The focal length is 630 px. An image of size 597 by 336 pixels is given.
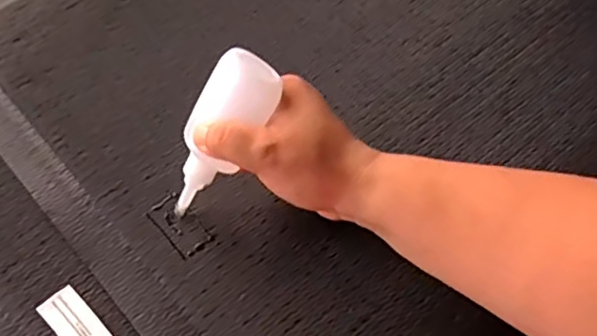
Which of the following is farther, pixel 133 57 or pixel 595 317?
pixel 133 57

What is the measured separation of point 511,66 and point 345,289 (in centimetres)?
24.9

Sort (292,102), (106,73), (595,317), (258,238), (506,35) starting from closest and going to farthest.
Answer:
(595,317) < (292,102) < (258,238) < (106,73) < (506,35)

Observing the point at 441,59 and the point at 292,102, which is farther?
the point at 441,59

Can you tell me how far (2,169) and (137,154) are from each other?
3.98 inches

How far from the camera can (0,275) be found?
420 millimetres

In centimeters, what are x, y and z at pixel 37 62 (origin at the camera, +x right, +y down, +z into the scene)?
(-20.9, -8.5, 49.9)

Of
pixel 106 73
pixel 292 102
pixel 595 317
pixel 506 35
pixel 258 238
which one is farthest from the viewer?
pixel 506 35

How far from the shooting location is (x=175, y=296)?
410mm

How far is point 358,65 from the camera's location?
52.2 cm

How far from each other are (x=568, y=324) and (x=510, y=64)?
0.833 feet

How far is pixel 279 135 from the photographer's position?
0.375 meters

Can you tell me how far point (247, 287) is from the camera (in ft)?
1.364

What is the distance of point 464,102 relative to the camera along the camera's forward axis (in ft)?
1.671

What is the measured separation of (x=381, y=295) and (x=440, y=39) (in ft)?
0.794

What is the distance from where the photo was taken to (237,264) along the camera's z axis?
42.4 cm

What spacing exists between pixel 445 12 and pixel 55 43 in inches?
13.19

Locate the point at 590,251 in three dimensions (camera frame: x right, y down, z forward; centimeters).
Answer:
(15.7, 4.5, 34.0)

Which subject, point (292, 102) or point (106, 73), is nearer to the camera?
point (292, 102)

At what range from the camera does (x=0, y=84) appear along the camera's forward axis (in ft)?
1.605

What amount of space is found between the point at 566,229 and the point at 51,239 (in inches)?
13.01

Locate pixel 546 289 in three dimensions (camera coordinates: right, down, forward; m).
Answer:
(0.138, 0.067, 0.351)

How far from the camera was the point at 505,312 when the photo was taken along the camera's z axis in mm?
373
